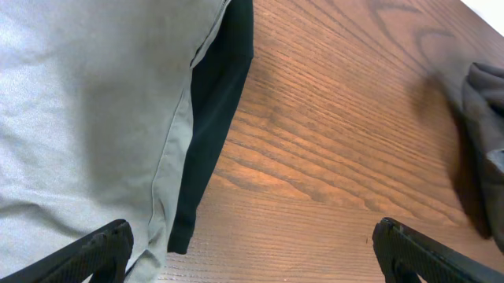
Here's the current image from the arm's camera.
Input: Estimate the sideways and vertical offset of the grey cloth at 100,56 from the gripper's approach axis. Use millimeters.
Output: Left 101 mm and up 49 mm
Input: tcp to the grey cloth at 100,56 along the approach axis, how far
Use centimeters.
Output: 10.5 cm
